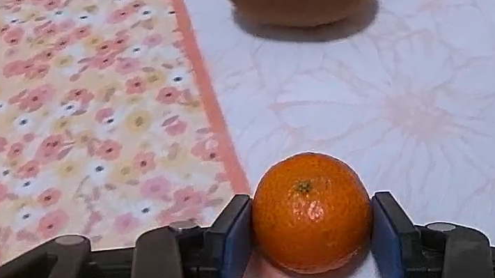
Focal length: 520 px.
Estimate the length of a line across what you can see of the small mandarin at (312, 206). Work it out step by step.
Real size ≈ 3.6 cm
Edge pixels: (312, 152), (312, 276)
Size in pixels = 276 - 152 = 124 px
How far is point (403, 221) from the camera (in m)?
0.12
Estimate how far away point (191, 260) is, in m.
0.11
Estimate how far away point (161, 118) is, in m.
0.19
